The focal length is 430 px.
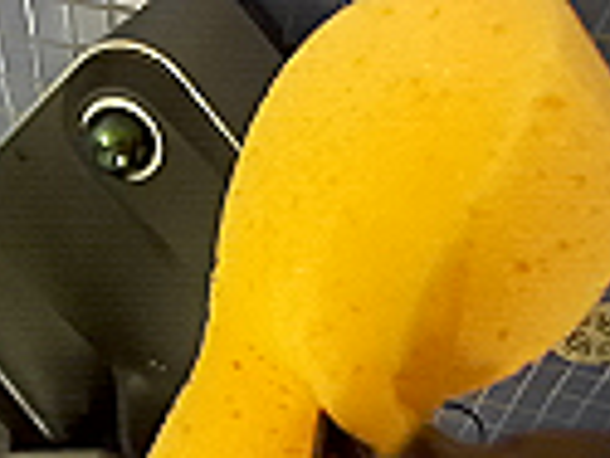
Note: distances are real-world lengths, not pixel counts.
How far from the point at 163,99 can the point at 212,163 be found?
0.147 ft

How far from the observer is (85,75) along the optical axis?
0.245 meters

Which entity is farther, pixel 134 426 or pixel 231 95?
pixel 134 426

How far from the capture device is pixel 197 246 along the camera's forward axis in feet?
0.922

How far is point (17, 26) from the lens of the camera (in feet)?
1.701

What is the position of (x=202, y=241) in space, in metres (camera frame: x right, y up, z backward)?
(-0.067, -0.008, -0.278)

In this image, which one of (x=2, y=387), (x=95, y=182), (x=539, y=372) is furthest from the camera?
(x=539, y=372)

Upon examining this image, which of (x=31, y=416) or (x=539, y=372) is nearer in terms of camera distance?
(x=31, y=416)

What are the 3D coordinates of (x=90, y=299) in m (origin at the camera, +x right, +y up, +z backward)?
(-0.171, -0.057, -0.334)

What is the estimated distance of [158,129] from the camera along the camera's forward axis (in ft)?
0.809

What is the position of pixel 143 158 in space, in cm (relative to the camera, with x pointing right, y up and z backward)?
(-9.7, 4.3, -25.4)

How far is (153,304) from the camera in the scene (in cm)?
31.5

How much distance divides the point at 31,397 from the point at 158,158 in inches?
14.08

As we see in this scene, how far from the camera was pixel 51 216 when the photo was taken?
1.022 ft

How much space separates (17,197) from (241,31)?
20.7cm

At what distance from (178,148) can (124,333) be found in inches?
6.76

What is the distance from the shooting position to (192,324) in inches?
12.22

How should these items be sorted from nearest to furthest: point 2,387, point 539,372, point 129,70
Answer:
point 129,70 < point 2,387 < point 539,372

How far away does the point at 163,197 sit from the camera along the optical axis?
26.9cm

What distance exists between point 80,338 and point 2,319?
11.5 centimetres

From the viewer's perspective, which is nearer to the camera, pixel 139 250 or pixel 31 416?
pixel 139 250

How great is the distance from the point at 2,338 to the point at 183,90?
1.195 feet

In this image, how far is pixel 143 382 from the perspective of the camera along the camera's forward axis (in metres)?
0.341
